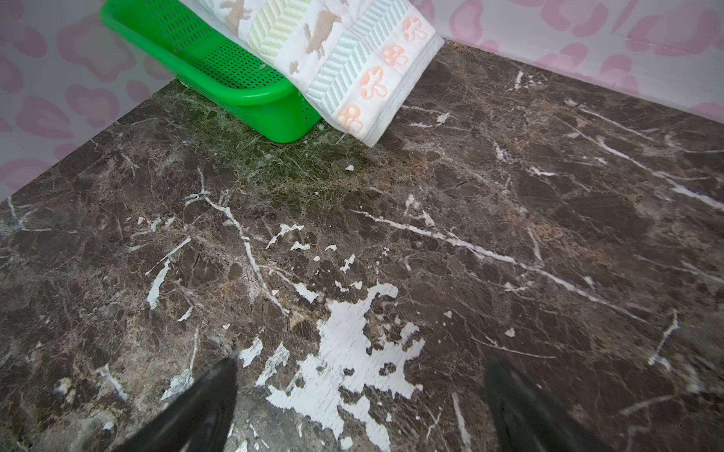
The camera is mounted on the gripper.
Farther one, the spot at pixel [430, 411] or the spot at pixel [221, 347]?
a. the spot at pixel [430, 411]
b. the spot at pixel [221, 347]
b
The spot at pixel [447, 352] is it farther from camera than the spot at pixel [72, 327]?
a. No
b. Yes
a
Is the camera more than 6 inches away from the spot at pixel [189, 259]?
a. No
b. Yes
b
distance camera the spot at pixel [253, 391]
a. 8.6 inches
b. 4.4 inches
a
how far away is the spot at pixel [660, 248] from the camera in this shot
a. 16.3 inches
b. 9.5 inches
b
